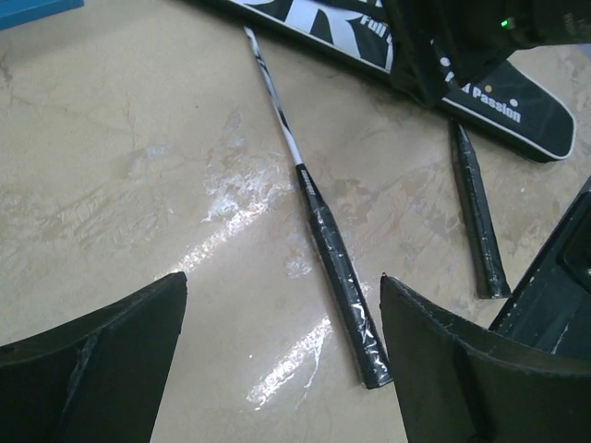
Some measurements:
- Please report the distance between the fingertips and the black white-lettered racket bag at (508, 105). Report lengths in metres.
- I estimate 0.423 m.
